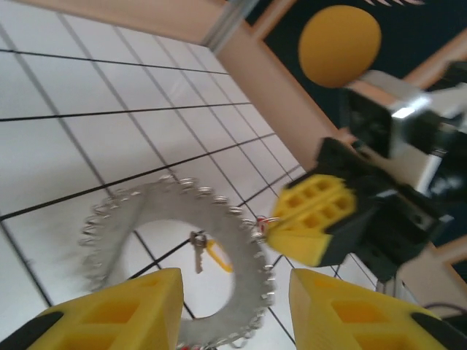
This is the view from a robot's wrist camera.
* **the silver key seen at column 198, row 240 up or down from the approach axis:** down
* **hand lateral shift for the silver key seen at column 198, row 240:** left by 4.4 cm
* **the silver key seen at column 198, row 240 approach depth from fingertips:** 21.5 cm
